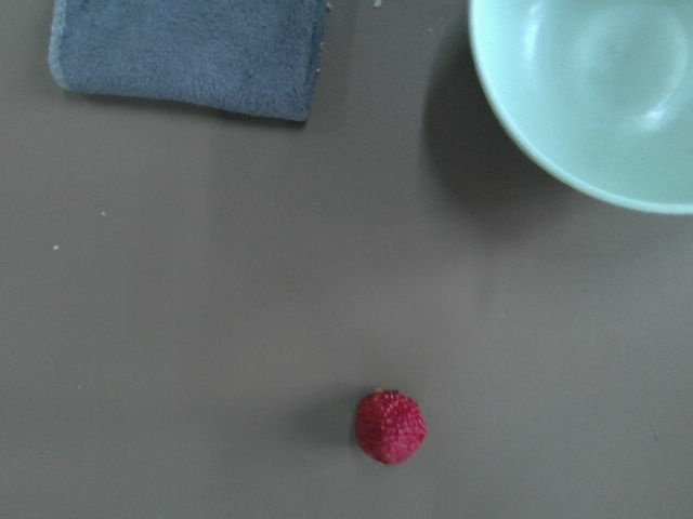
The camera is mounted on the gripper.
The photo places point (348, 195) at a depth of 24 cm.
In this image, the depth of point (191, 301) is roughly 25 cm.
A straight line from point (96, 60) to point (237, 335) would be 14 cm long.
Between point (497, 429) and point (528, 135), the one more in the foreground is point (528, 135).
